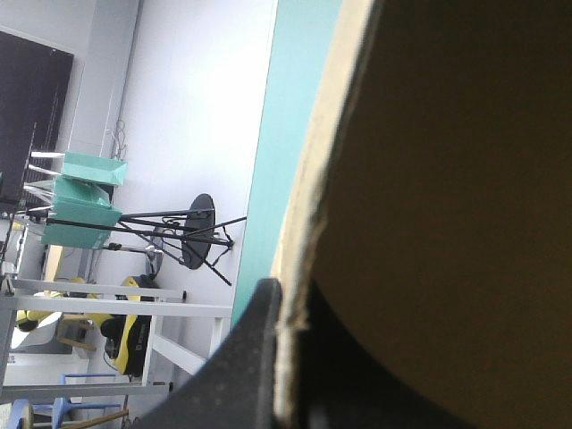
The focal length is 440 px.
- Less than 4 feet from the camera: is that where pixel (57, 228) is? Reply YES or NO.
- NO
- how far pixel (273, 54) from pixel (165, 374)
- 13.0 feet
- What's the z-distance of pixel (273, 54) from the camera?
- 1.9 feet
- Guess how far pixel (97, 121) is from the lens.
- 18.1 feet
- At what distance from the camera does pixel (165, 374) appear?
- 13.0 feet
